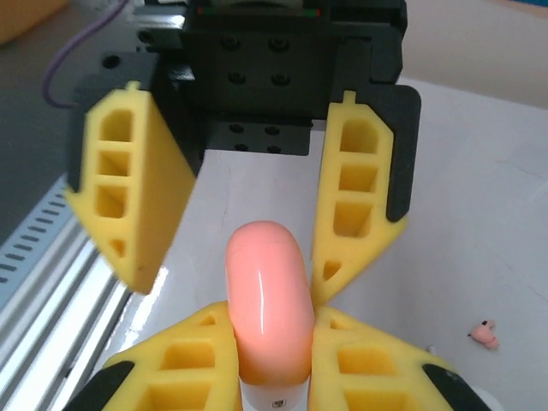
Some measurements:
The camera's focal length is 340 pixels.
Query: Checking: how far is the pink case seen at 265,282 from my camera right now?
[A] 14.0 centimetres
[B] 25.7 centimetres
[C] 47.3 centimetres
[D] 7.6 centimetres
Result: D
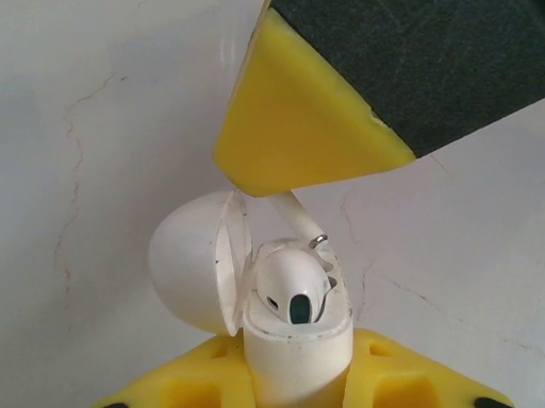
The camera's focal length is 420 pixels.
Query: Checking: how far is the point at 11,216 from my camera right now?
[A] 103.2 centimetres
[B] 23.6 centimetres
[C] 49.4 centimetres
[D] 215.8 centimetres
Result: B
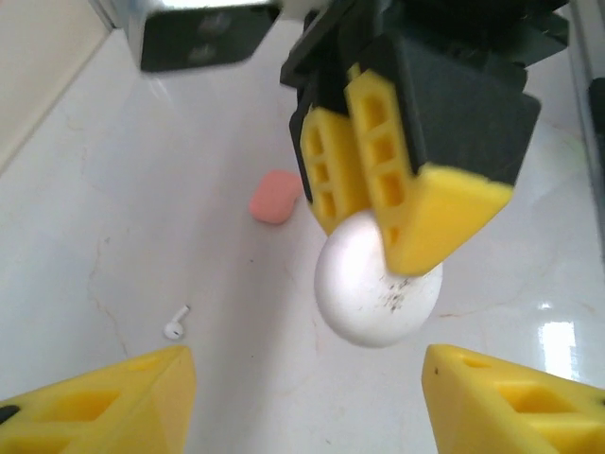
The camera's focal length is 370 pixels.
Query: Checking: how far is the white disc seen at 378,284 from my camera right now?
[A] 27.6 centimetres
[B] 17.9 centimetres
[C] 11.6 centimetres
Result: C
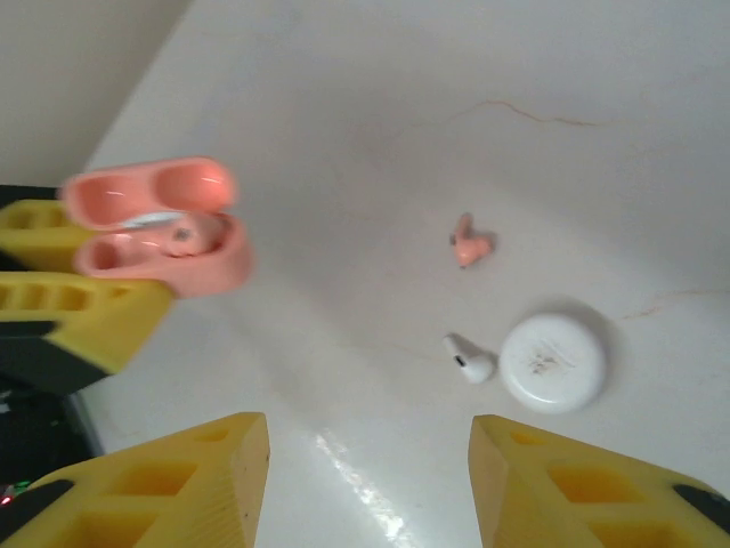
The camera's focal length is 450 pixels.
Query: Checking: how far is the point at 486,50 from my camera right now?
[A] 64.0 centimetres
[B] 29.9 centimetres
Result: B
